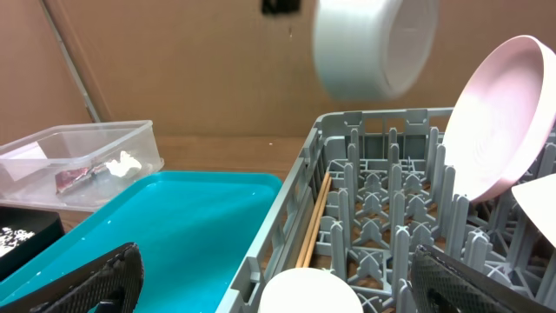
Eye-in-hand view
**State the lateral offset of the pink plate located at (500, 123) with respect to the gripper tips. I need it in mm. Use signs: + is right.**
245

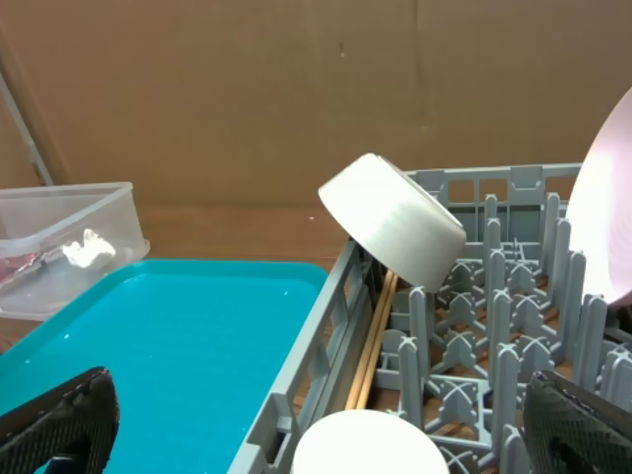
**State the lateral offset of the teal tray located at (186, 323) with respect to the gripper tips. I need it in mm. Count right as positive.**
-142

